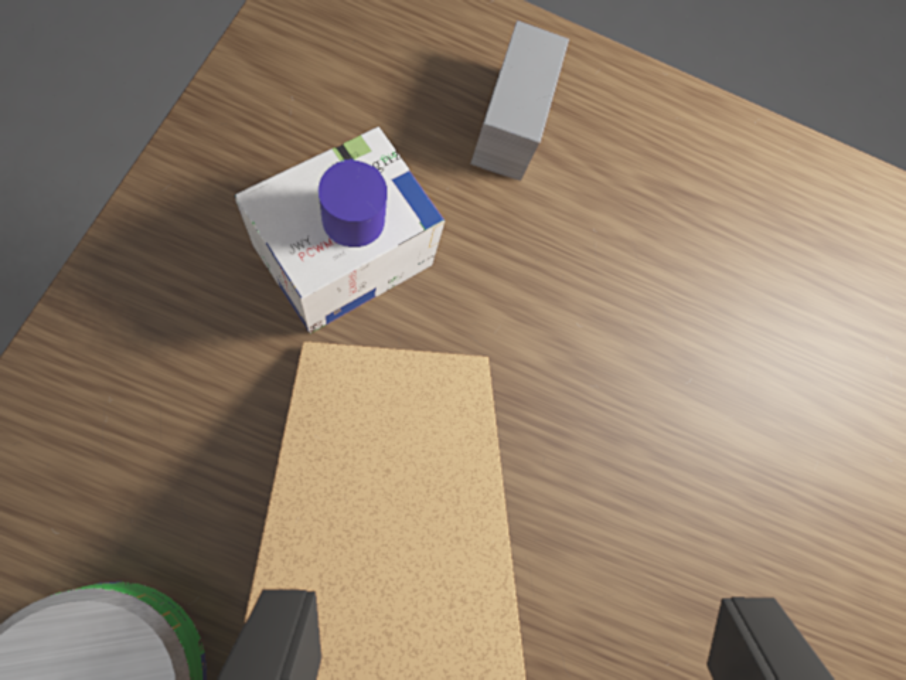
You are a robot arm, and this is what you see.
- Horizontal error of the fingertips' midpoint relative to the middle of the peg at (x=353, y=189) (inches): 6.3
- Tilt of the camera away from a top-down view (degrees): 19
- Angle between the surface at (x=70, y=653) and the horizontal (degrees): 0
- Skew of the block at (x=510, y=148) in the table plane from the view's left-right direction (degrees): 74
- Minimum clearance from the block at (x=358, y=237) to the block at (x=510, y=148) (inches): 2.2
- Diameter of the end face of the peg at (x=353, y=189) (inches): 1.2
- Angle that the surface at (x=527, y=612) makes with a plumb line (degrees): 90
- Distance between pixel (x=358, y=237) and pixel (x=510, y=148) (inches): 4.6
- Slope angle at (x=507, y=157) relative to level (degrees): 90
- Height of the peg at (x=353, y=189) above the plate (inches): 1.0
